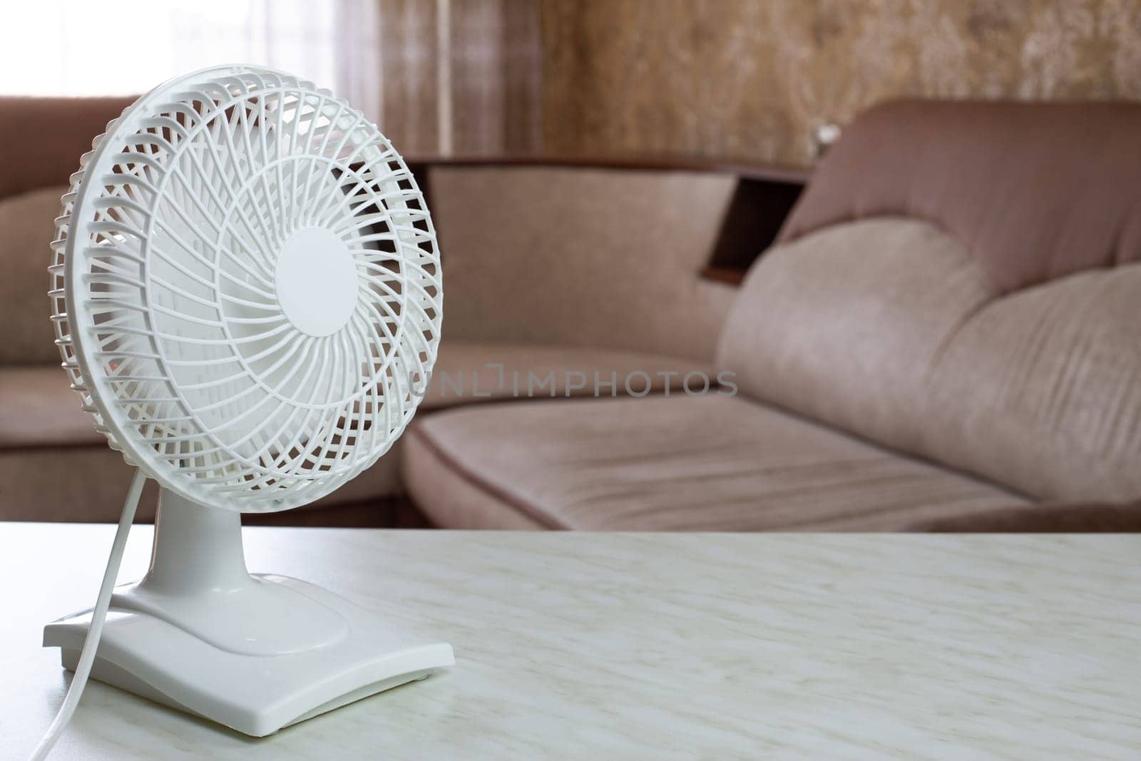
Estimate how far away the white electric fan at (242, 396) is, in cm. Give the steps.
Endpoints: (229, 64), (250, 736)
Physical span ≈ 27.3 cm
Span in the image = √((250 − 229)² + (736 − 64)²) = 672 px
Focal length ≈ 1160 px
Depth = focal length × physical span / span in the image = 1160 × 27.3 / 672 = 47.1 cm
